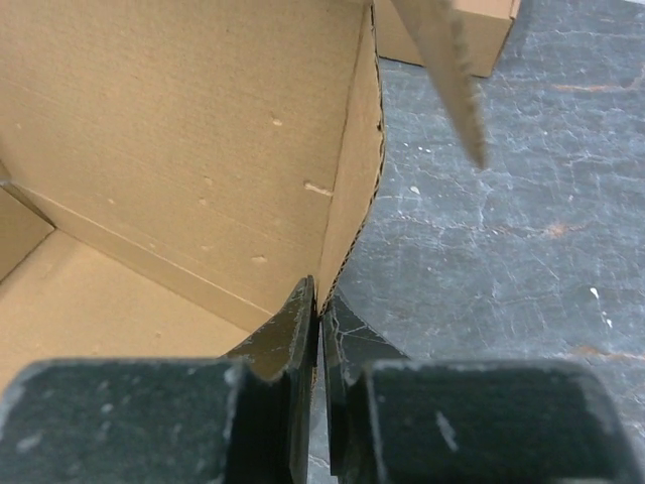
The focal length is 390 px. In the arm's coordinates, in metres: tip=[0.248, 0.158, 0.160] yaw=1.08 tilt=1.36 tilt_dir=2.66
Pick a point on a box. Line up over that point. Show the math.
Box: pixel (487, 19)
Spot straight below the gripper: (326, 362)
Gap right in the picture ≈ 0.149 m
Gap up in the picture ≈ 0.285 m
Picture right, in the arm's axes = (cos(yaw), sin(yaw)) = (cos(1.08), sin(1.08)) = (0.471, 0.882)
Picture up, in the arm's axes = (-sin(yaw), cos(yaw)) = (-0.882, 0.471)
Move = gap right × picture right + gap up × picture up = 0.149 × (0.471, 0.882) + 0.285 × (-0.882, 0.471) = (-0.181, 0.266) m
Target = tip + move = (0.248, 0.158) + (-0.181, 0.266) = (0.067, 0.424) m
Length of the move = √((-0.181)² + 0.266²) = 0.322 m
Already lined up (within 0.02 m)? 0.322 ≥ 0.02, so no
